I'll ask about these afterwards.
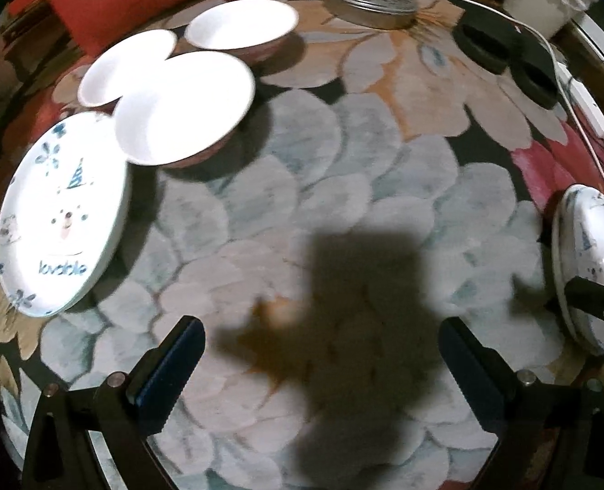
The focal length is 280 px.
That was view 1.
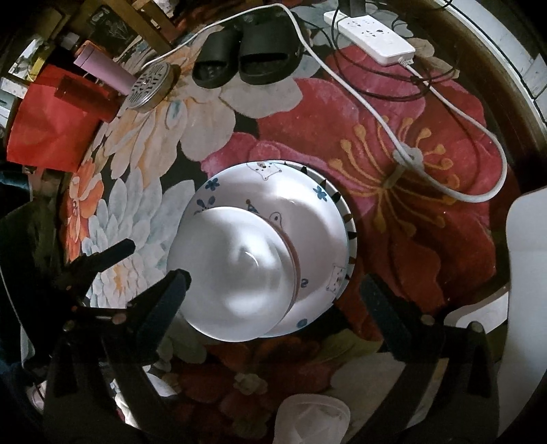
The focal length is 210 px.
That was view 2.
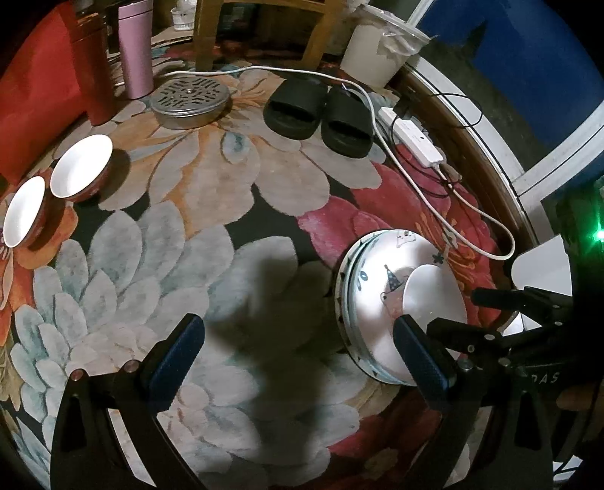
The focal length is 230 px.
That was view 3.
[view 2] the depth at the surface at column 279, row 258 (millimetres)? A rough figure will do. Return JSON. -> {"value_mm": 154}
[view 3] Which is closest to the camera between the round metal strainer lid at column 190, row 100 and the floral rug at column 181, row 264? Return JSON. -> {"value": "floral rug"}
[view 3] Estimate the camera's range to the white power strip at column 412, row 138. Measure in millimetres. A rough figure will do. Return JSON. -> {"value_mm": 440}
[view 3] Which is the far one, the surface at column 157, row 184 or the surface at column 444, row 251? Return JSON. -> {"value": "surface at column 444, row 251"}
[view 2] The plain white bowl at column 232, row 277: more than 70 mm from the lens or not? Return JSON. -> {"value": true}
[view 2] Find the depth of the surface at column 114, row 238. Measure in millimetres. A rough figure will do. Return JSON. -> {"value_mm": 364}
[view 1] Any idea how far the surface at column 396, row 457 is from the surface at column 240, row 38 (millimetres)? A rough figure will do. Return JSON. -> {"value_mm": 417}
